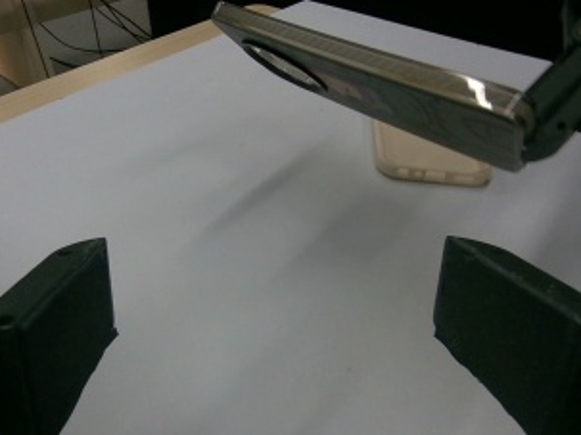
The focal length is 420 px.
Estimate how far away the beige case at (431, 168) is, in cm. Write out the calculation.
True span ~ 8.0 cm
Edge pixels: (373, 145), (475, 185)
Span in pixels = sqrt((475 - 373)**2 + (185 - 145)**2) = 110 px
Distance from the camera = focal length * true span / span in pixels = 420 * 8.0 / 110 = 30.5 cm
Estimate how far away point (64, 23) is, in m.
2.182
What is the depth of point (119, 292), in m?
0.240
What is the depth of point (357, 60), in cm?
17.6
